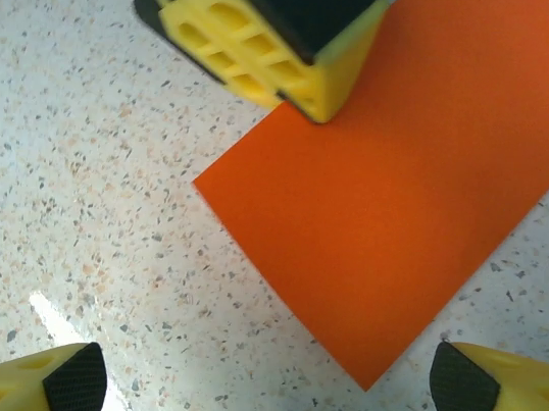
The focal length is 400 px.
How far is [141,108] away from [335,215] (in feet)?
0.36

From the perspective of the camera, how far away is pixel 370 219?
0.504 ft

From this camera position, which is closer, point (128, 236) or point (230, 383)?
point (230, 383)

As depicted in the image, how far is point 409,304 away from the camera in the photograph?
152mm

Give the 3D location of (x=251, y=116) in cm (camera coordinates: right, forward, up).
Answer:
(-1.1, 18.8, 4.1)

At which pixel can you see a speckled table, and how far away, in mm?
(57,170), 184 mm

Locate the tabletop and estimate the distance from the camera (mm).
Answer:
(88,170), 183 mm

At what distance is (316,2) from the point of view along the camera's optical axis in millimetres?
99

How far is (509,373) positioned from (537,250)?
11.1cm

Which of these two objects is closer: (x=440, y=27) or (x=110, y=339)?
(x=110, y=339)

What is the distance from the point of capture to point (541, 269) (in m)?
0.16

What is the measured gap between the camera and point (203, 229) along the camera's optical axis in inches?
6.78

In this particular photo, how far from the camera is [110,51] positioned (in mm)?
203

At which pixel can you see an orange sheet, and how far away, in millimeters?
(403, 222), 156 millimeters

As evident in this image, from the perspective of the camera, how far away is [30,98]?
197mm

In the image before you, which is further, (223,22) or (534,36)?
(534,36)

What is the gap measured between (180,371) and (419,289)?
99 millimetres

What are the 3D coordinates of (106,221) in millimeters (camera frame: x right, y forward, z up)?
(-75, 176, -7)

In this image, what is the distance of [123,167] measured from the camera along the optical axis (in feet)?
0.60

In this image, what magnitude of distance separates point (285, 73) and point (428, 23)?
9.9 cm
